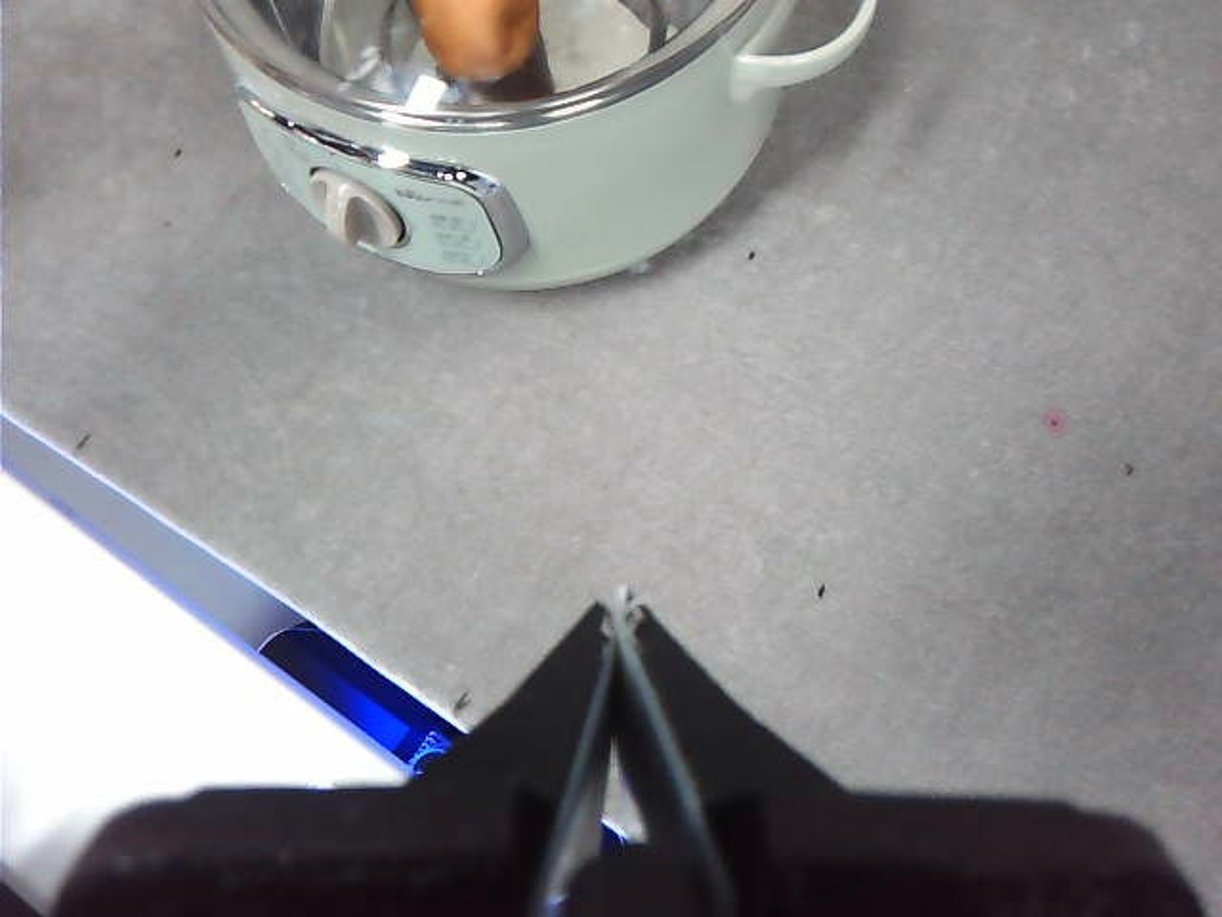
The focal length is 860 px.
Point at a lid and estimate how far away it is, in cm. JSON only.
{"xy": [447, 65], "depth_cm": 37.6}
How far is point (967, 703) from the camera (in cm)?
36.3
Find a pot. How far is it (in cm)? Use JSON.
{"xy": [554, 172], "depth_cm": 32.3}
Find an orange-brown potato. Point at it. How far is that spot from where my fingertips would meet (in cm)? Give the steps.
Where the fingertips would meet: at (625, 621), depth: about 13.4 cm
Orange-brown potato: at (482, 39), depth: about 36.3 cm
Ahead = object depth - fingertip depth = 36.3 - 13.4 = 22.9 cm
Right of the fingertips: about -6.0 cm
Down from the fingertips: about -20.1 cm
Distance = sqrt(ahead^2 + right^2 + down^2) = sqrt(22.9^2 + (-6.0)^2 + (-20.1)^2) = 31.1 cm
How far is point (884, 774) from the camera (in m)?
0.357
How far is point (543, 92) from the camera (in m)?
0.407
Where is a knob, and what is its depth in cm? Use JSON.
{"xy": [354, 211], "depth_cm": 33.3}
